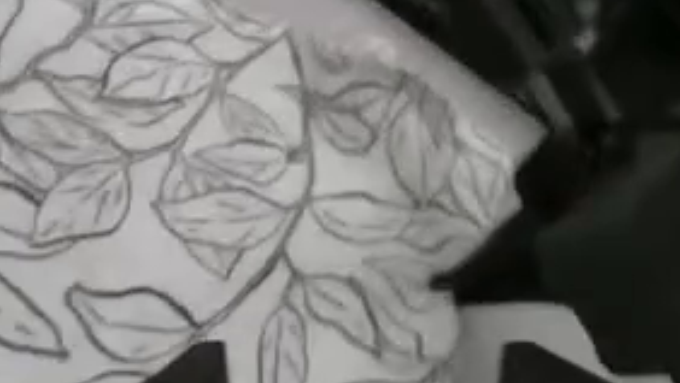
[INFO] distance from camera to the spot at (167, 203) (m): 0.290
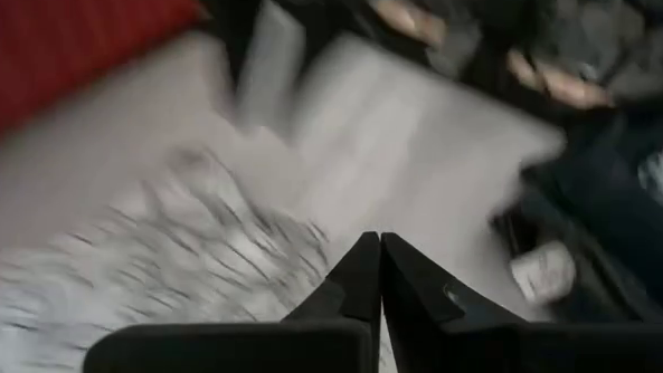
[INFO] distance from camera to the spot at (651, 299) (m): 0.276
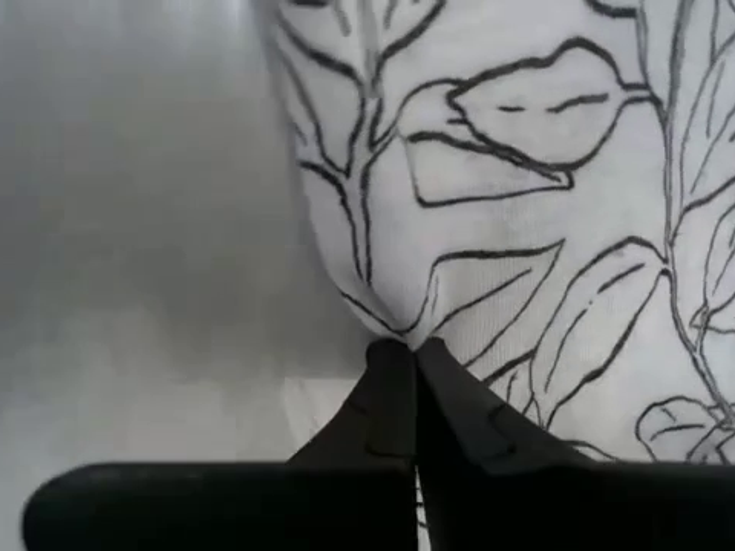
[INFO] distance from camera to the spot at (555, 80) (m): 0.095
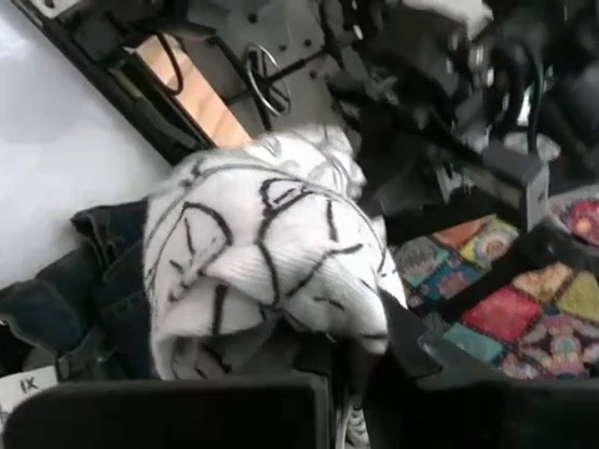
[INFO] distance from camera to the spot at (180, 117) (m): 0.492
